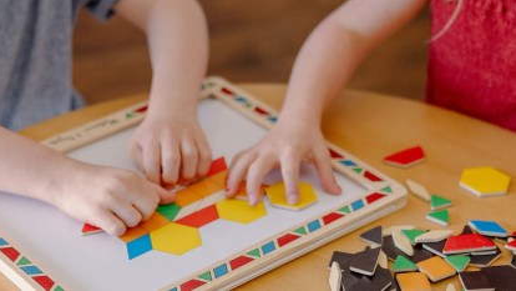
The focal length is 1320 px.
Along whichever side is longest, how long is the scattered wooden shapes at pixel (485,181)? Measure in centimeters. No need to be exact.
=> Maybe 5 centimeters.
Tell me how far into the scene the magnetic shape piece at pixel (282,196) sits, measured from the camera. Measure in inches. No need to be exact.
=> Looks like 49 inches.
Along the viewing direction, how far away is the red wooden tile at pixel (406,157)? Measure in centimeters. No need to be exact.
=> The depth is 130 centimeters.
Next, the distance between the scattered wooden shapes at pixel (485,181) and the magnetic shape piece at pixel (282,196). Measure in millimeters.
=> About 196 millimeters.
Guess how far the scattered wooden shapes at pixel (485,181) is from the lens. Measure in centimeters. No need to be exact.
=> That's 126 centimeters.
